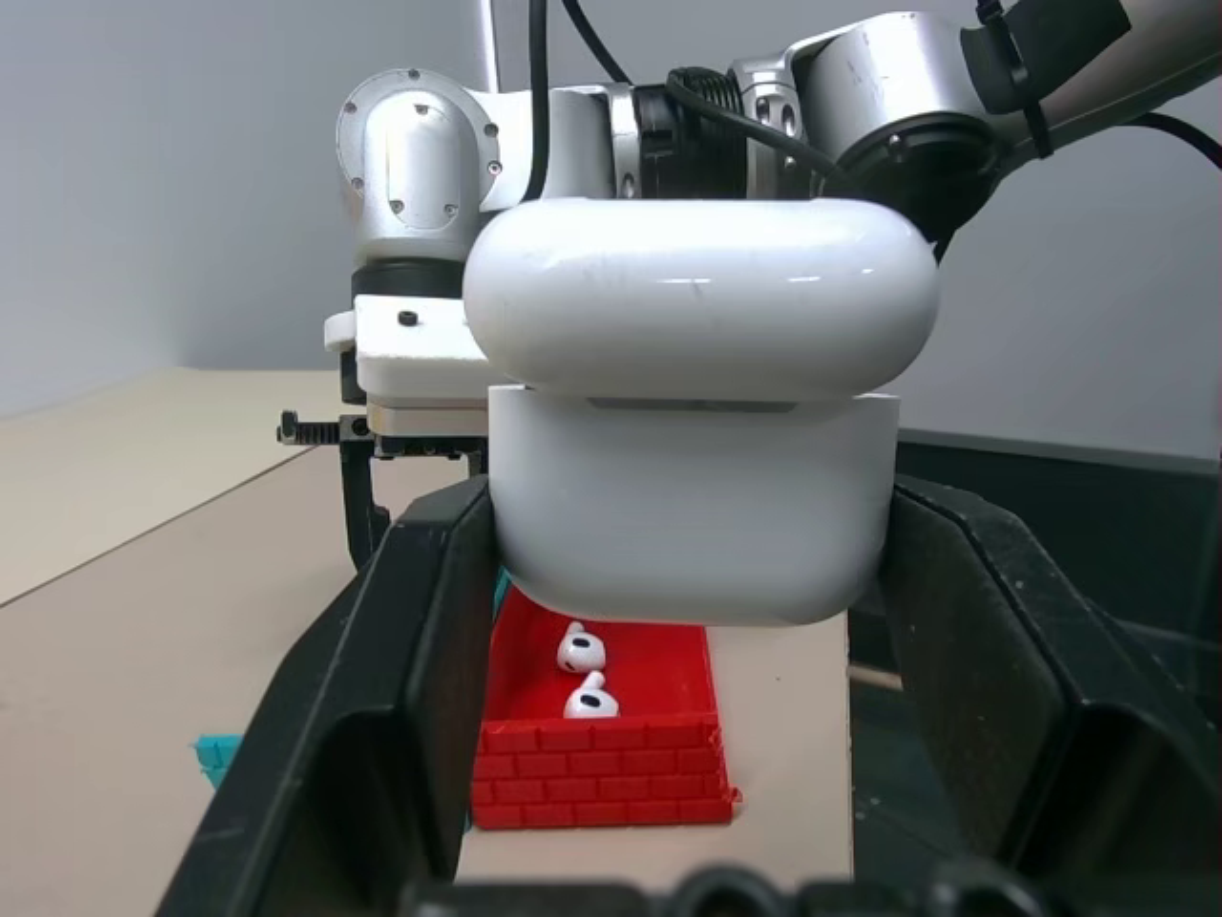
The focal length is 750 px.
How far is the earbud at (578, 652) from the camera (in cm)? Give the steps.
Actual size: about 1.7 cm
Endpoints: (561, 639), (600, 670)
Size in pixels = sqrt((600 - 561)^2 + (670 - 639)^2) = 50 px
Distance = focal length * actual size / size in pixels = 750 * 1.7 / 50 = 25.5 cm
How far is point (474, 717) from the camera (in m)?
0.080
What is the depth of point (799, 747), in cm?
22.7
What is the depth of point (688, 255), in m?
0.074
